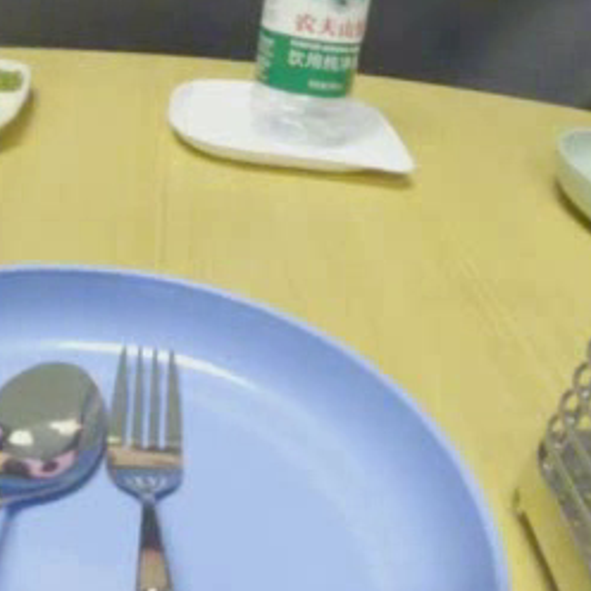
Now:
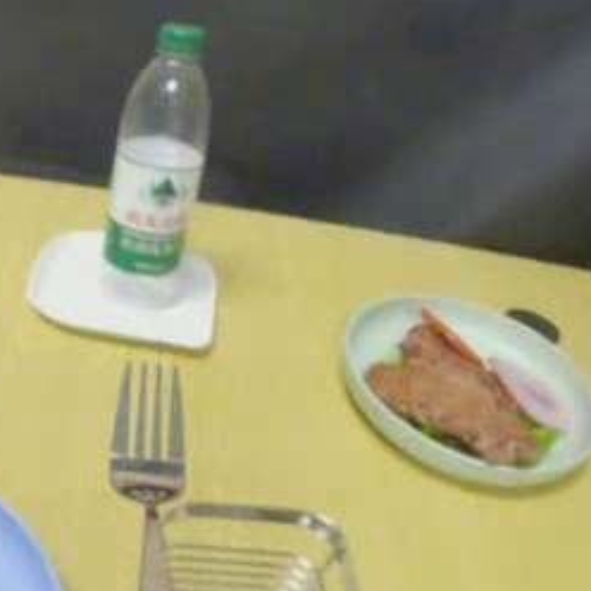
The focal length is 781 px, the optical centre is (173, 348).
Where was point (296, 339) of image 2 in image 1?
[491, 175]
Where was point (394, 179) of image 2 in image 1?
[511, 46]
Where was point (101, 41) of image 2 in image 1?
out of view
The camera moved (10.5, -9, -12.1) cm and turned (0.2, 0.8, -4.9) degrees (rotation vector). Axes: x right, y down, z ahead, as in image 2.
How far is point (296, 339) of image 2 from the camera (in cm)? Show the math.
Match in image 1: (491, 175)
Lens distortion: too large to triangulate
Estimated depth ≈ 55.3 cm
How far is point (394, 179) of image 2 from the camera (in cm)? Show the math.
Match in image 1: (511, 46)
Lens distortion: too large to triangulate
Estimated depth ≈ 75.1 cm
